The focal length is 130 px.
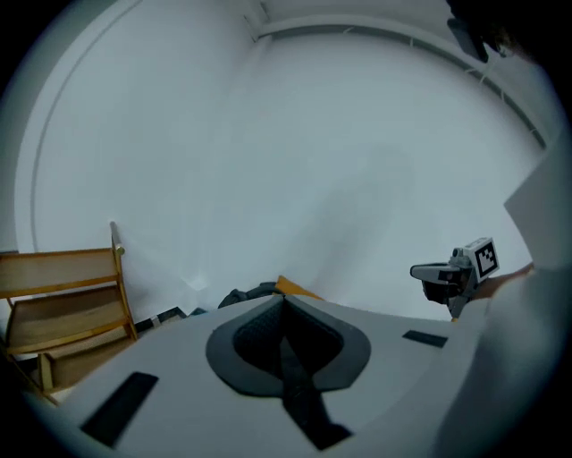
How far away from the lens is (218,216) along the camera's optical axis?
2.641ft

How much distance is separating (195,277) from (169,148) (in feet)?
2.931

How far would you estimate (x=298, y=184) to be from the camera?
25.67 inches

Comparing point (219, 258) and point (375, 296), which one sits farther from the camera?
point (219, 258)

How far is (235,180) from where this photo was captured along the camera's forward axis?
29.81 inches

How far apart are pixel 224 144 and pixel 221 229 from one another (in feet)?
1.867

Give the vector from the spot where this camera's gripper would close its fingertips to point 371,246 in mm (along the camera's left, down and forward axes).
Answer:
(-394, 30, 452)

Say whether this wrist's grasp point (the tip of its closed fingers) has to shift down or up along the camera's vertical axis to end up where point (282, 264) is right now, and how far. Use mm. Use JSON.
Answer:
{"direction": "down", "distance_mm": 135}

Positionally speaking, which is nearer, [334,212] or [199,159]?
[334,212]

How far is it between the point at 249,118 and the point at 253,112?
0.052 m

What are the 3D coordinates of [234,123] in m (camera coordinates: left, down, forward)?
(0.340, -0.709, 0.743)

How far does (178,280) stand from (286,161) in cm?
112.3

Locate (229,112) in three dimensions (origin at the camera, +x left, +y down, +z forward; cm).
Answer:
(40.3, -84.3, 75.1)

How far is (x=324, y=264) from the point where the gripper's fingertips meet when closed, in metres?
0.566

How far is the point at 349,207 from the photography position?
1.927 feet

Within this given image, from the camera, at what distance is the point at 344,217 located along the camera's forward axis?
596 millimetres

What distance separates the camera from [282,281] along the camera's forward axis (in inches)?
23.53

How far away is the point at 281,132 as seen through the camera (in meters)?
0.661

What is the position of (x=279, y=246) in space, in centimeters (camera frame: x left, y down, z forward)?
(3.0, 9.3, 69.8)

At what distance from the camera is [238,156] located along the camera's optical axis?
74.4 centimetres

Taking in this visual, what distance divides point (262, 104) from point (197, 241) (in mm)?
1039

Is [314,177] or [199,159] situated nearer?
[314,177]

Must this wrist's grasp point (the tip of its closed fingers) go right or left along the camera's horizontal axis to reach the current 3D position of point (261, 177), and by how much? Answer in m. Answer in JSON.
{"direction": "left", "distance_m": 0.138}

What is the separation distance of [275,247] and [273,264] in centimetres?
9.5

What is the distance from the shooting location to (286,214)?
679 millimetres
